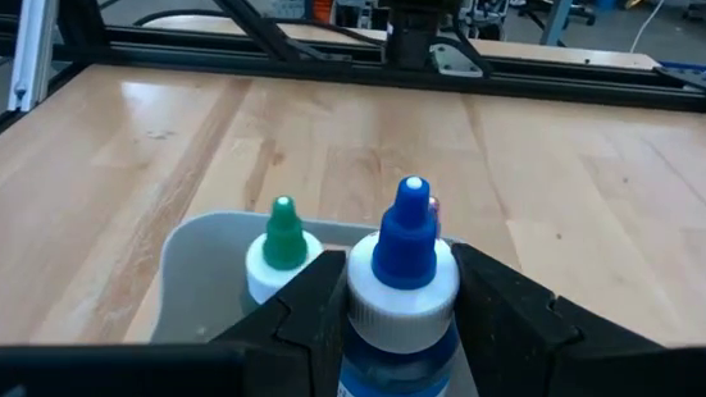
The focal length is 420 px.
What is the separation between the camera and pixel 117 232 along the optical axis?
0.28m

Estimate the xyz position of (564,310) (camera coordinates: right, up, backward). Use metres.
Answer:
(0.036, -0.019, -0.069)

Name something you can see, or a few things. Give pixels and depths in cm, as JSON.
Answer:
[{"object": "green-capped bottle", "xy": [282, 243], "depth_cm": 13.5}, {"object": "white collar", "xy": [377, 292], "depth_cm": 9.2}, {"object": "blue-capped food coloring bottle", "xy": [402, 264], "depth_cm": 8.9}]

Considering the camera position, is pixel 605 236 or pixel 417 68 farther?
pixel 417 68

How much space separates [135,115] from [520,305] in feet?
1.33

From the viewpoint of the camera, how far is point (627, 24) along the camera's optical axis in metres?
3.32

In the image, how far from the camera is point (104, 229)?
0.28 meters

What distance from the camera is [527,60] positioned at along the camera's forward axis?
1.677ft

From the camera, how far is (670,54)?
2.86 metres

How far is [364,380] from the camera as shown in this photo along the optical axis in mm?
100

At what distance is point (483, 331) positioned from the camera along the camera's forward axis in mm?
84

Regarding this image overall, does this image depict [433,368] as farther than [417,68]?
No

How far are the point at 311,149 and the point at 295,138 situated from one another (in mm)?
22

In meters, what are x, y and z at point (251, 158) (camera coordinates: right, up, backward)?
(-0.085, 0.034, -0.351)

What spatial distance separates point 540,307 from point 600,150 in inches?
15.60

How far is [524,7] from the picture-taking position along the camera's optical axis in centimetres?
325.1

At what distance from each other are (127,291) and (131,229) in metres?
0.05
